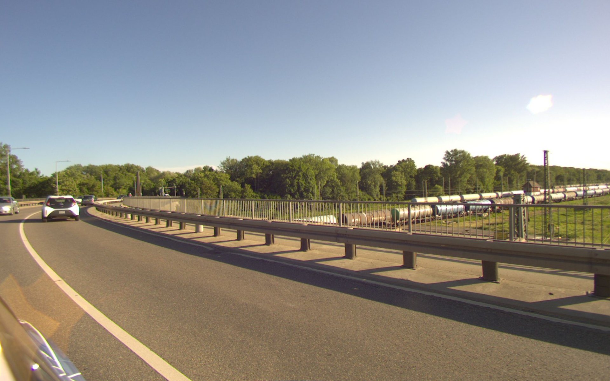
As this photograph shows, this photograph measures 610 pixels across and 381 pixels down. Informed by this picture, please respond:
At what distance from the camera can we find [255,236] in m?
9.94

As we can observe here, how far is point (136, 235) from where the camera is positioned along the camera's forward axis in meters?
11.4

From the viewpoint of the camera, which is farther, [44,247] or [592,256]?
[44,247]

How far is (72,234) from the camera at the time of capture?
38.6ft

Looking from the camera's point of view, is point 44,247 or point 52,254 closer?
point 52,254

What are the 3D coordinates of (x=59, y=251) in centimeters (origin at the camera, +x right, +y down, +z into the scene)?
(-621, 155, 818)

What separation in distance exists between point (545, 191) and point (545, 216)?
174 ft

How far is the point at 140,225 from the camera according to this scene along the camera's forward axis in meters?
14.0

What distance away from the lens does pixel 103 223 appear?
1638 cm

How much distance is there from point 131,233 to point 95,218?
9.39 metres

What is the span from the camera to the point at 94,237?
10.8 m

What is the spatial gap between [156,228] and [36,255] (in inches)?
210

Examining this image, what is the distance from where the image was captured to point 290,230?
7.57m

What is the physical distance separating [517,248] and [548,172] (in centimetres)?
5602

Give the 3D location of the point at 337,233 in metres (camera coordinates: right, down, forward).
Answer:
(0.78, 0.90, 6.62)

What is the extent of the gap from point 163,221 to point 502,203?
13557 mm

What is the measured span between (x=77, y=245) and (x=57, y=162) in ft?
244

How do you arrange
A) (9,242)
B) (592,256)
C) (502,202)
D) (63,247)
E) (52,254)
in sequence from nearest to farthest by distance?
(592,256) → (502,202) → (52,254) → (63,247) → (9,242)

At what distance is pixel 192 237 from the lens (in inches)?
402

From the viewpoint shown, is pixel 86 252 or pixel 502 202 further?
pixel 86 252

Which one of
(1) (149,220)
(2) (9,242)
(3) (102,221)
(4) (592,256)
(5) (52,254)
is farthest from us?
(3) (102,221)

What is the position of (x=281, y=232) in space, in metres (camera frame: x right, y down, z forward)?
(-0.47, 1.04, 7.77)

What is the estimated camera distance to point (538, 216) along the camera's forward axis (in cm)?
676
